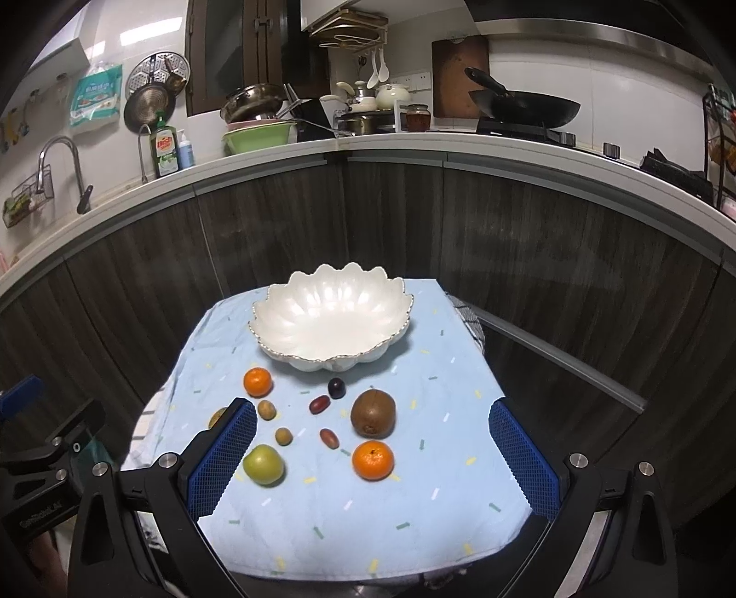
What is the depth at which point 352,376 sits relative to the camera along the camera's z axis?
43.6 cm

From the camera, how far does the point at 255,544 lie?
21.7 centimetres

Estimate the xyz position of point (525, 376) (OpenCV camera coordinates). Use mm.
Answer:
(363, 140, 599)

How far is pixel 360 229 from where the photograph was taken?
85.3 cm

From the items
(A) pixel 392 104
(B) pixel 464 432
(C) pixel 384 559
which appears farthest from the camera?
(A) pixel 392 104

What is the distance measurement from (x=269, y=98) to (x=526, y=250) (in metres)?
1.01

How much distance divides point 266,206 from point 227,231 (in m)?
0.13

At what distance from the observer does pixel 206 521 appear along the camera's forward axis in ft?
0.75

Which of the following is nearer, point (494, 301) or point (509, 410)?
point (509, 410)

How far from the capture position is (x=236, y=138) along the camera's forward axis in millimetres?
776

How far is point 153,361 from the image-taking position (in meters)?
0.63

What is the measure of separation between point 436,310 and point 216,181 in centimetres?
61.2

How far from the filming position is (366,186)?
0.74m

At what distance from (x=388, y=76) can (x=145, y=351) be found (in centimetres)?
140.6

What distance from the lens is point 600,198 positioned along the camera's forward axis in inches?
12.57

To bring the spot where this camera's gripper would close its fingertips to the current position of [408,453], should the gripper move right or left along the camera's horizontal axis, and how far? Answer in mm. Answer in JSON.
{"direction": "right", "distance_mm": 42}

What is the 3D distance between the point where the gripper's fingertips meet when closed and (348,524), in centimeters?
22.0

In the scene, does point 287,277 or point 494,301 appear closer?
point 494,301

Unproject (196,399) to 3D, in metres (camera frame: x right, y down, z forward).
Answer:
(-0.292, 0.134, 0.390)

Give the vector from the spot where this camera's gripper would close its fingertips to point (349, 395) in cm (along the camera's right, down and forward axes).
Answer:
(-3.5, 7.7, 27.6)

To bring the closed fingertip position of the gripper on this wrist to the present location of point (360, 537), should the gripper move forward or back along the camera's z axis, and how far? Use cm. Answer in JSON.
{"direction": "forward", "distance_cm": 10.3}

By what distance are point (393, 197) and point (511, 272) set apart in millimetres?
358

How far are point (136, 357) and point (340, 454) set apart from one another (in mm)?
679

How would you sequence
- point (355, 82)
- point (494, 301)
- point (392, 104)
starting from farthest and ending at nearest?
point (355, 82)
point (392, 104)
point (494, 301)

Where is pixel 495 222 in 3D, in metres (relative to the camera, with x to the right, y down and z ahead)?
(0.242, -0.190, 0.505)

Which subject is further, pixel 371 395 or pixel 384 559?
pixel 371 395

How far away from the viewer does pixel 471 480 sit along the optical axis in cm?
27.7
